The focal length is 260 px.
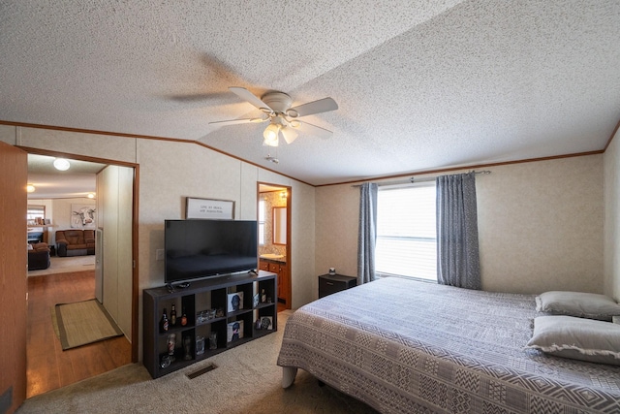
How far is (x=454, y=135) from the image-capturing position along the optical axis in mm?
2559

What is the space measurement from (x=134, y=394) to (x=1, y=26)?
8.96 feet

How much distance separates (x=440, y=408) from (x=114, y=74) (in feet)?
9.16

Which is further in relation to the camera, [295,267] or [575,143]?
[295,267]

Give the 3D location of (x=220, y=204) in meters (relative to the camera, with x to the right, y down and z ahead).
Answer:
(-1.20, -0.04, 3.52)

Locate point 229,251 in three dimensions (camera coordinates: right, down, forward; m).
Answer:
(-1.03, 0.57, 3.32)

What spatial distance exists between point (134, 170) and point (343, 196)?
309 cm

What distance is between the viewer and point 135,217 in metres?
2.86

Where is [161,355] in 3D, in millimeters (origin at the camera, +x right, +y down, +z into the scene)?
(-1576, 1571, 2777)

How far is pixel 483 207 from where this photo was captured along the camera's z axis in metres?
3.33

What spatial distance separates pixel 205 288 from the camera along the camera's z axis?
288 centimetres

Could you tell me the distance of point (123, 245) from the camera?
11.1ft

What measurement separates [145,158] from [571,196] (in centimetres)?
469

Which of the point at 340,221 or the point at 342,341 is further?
the point at 340,221

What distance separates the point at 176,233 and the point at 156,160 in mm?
886

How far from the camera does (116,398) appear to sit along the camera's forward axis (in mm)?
2275

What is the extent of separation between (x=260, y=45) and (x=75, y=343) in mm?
4105

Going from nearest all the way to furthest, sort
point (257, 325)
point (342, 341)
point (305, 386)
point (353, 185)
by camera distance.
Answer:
point (342, 341) < point (305, 386) < point (257, 325) < point (353, 185)

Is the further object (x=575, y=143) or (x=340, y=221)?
(x=340, y=221)

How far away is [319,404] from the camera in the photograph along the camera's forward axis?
7.19 ft

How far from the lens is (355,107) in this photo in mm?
2174

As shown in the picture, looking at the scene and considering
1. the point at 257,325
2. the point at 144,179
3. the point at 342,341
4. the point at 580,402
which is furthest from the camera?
the point at 257,325

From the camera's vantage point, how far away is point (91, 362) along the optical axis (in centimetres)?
285
